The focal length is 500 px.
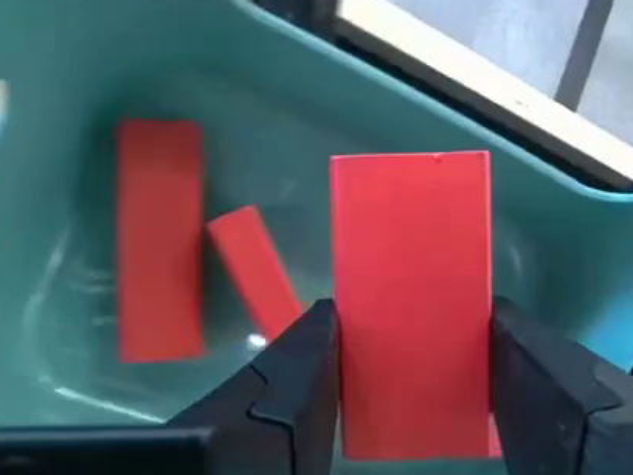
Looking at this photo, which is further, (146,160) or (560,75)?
(560,75)

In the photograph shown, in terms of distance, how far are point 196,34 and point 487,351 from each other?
0.122m

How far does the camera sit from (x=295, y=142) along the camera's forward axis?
18.7 cm

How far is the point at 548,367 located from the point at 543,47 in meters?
1.467

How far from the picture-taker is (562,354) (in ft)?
0.247

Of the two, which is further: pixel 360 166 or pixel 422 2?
pixel 422 2

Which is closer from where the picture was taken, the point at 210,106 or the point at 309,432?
the point at 309,432

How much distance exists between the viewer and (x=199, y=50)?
0.161 m

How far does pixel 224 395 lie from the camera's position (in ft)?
0.223

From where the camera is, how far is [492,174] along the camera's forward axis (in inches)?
6.80

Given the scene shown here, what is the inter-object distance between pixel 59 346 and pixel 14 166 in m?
0.066

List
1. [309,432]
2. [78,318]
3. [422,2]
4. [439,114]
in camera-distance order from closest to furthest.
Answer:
[309,432] < [439,114] < [78,318] < [422,2]

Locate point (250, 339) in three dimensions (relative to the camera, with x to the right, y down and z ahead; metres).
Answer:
(-0.023, 0.036, 0.183)

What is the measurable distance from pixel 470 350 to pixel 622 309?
116 millimetres

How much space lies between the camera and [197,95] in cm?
17.8

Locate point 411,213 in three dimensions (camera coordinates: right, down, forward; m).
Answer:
(0.018, -0.004, 0.091)

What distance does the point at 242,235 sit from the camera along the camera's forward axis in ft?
0.554

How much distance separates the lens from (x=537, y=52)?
130.4cm

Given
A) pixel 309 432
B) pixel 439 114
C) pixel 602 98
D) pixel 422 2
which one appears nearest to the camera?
pixel 309 432

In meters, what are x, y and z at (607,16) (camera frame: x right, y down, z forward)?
(0.828, -0.631, 1.358)

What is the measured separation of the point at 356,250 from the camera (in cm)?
9.3

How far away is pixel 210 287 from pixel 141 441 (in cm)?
14.4

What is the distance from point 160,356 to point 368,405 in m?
0.091
